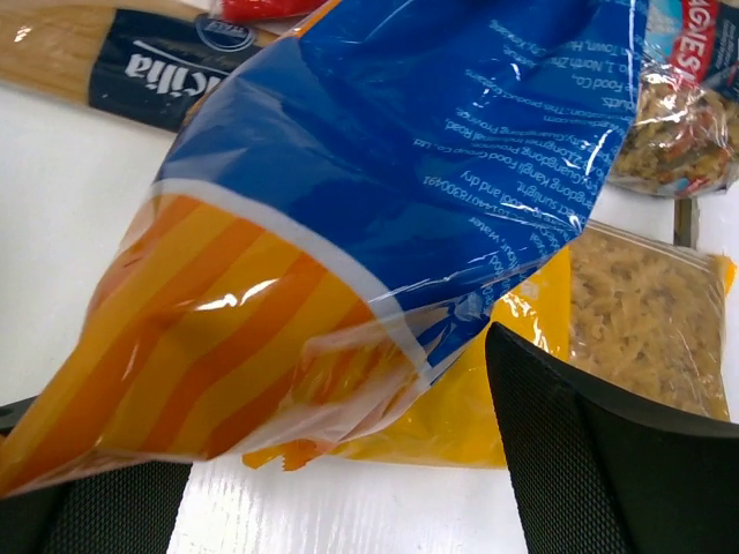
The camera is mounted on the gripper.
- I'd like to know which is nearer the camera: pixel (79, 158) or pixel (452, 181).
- pixel (452, 181)
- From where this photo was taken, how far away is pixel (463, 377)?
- 0.201m
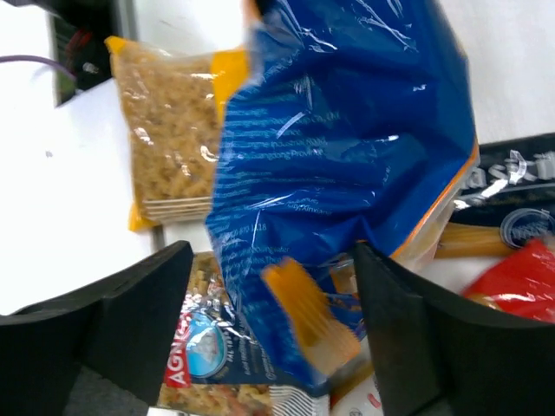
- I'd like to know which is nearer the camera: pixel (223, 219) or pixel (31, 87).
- pixel (223, 219)
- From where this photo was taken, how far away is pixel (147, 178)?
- 0.310m
